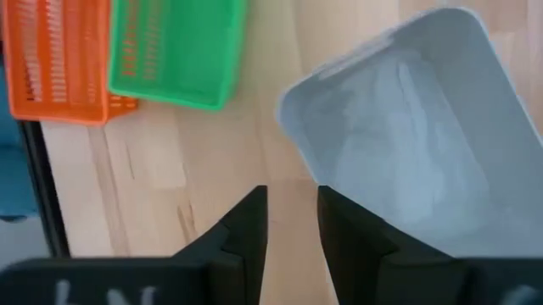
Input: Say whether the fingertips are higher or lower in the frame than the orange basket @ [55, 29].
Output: lower
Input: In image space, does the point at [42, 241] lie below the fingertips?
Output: yes
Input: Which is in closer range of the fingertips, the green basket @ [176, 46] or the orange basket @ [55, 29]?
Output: the green basket
